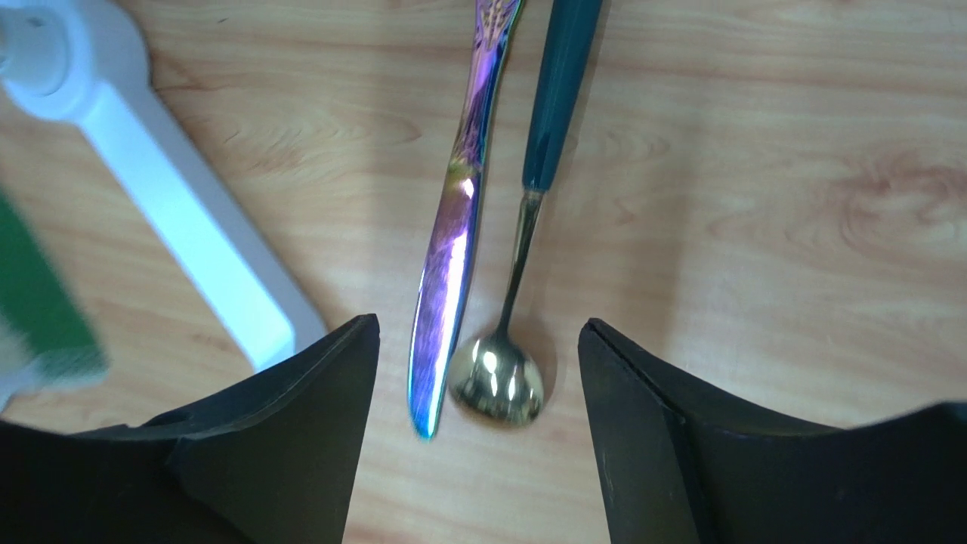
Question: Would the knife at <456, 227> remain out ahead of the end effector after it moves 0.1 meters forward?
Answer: No

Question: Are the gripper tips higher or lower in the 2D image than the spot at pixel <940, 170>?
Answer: Lower

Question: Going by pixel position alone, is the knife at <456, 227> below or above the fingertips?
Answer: Above

